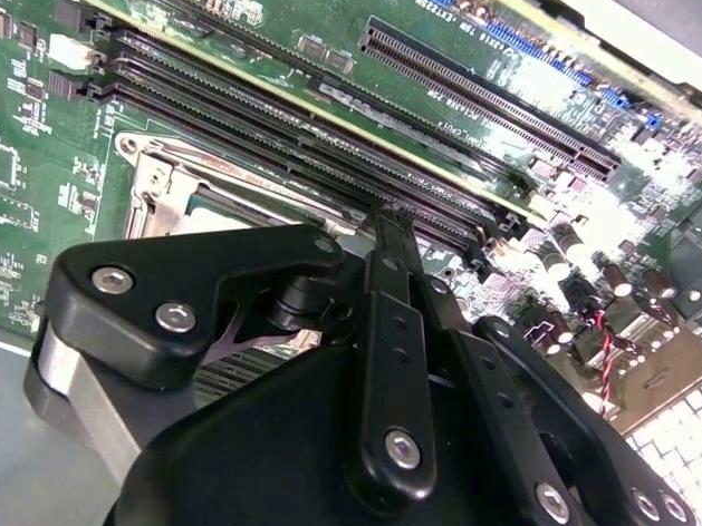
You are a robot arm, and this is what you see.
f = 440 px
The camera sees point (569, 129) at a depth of 13.8 centimetres.
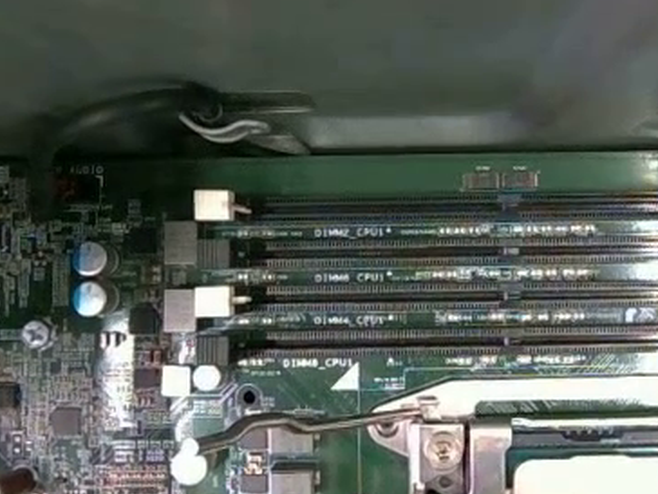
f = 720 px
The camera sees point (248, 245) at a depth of 16.7 centimetres.
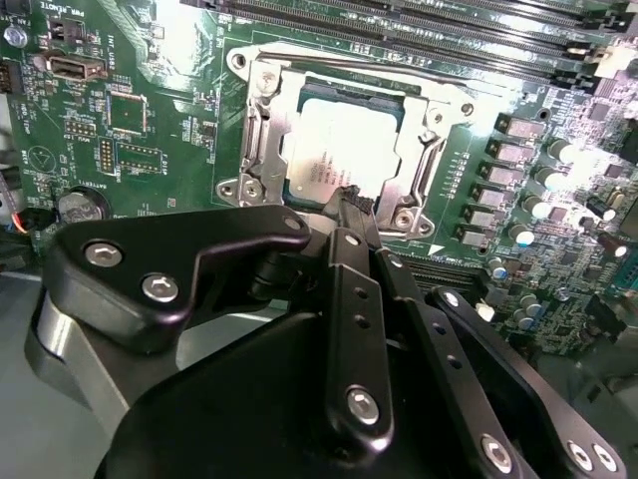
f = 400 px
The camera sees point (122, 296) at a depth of 6.8 centimetres.
